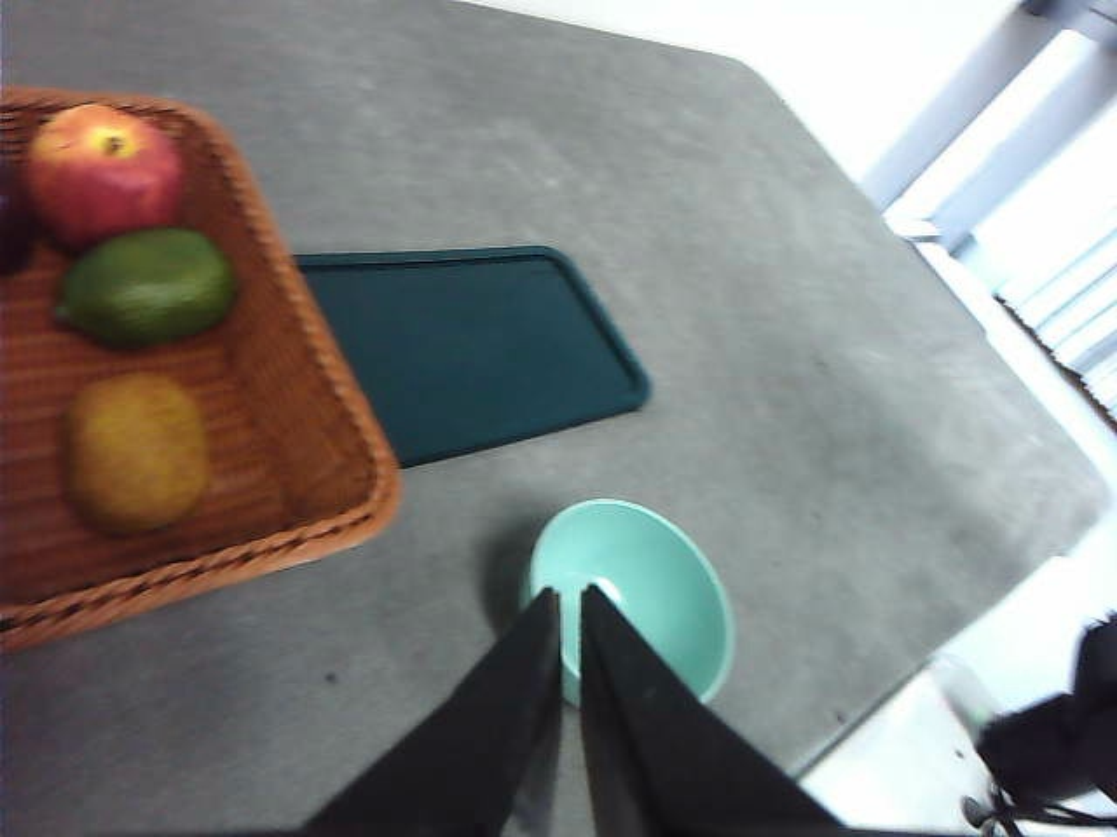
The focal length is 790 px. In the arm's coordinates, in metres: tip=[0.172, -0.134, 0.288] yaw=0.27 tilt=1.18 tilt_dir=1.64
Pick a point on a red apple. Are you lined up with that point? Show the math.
Red apple: pixel (102, 166)
Going straight down, the gripper lands: below the image
Offset right in the image ≈ -0.173 m
Offset up in the image ≈ 0.298 m
Image right, in the arm's axes = (cos(yaw), sin(yaw)) = (cos(0.27), sin(0.27)) = (0.964, 0.267)
Image up, in the arm's axes = (-sin(yaw), cos(yaw)) = (-0.267, 0.964)
Move = offset right * image right + offset up * image up = -0.173 * (0.964, 0.267) + 0.298 * (-0.267, 0.964) = (-0.246, 0.241) m
Goal = tip + move = (0.172, -0.134) + (-0.246, 0.241) = (-0.074, 0.107) m
Length of the move = sqrt((-0.246)^2 + 0.241^2) = 0.344 m
Lined up (within 0.02 m)? 0.344 >= 0.02, so no
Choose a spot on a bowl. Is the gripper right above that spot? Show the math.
Bowl: pixel (615, 544)
Going straight down, the gripper lands: below the image
Offset right in the image ≈ 0.138 m
Offset up in the image ≈ 0.208 m
Image right, in the arm's axes = (cos(yaw), sin(yaw)) = (cos(0.27), sin(0.27)) = (0.964, 0.267)
Image up, in the arm's axes = (-sin(yaw), cos(yaw)) = (-0.267, 0.964)
Move = offset right * image right + offset up * image up = 0.138 * (0.964, 0.267) + 0.208 * (-0.267, 0.964) = (0.077, 0.237) m
Goal = tip + move = (0.172, -0.134) + (0.077, 0.237) = (0.249, 0.103) m
Length of the move = sqrt(0.077^2 + 0.237^2) = 0.249 m
Lined up (within 0.02 m)? 0.249 >= 0.02, so no
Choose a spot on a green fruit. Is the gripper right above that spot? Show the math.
Green fruit: pixel (149, 286)
Going straight down, the gripper lands: below the image
Offset right in the image ≈ -0.134 m
Offset up in the image ≈ 0.252 m
Image right, in the arm's axes = (cos(yaw), sin(yaw)) = (cos(0.27), sin(0.27)) = (0.964, 0.267)
Image up, in the arm's axes = (-sin(yaw), cos(yaw)) = (-0.267, 0.964)
Move = offset right * image right + offset up * image up = -0.134 * (0.964, 0.267) + 0.252 * (-0.267, 0.964) = (-0.196, 0.207) m
Goal = tip + move = (0.172, -0.134) + (-0.196, 0.207) = (-0.024, 0.073) m
Length of the move = sqrt((-0.196)^2 + 0.207^2) = 0.285 m
Lined up (within 0.02 m)? 0.285 >= 0.02, so no
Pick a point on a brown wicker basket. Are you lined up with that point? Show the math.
Brown wicker basket: pixel (304, 483)
Going straight down, the gripper lands: below the image
Offset right in the image ≈ -0.038 m
Offset up in the image ≈ 0.191 m
Image right, in the arm's axes = (cos(yaw), sin(yaw)) = (cos(0.27), sin(0.27)) = (0.964, 0.267)
Image up, in the arm's axes = (-sin(yaw), cos(yaw)) = (-0.267, 0.964)
Move = offset right * image right + offset up * image up = -0.038 * (0.964, 0.267) + 0.191 * (-0.267, 0.964) = (-0.088, 0.174) m
Goal = tip + move = (0.172, -0.134) + (-0.088, 0.174) = (0.084, 0.040) m
Length of the move = sqrt((-0.088)^2 + 0.174^2) = 0.195 m
Lined up (within 0.02 m)? 0.195 >= 0.02, so no
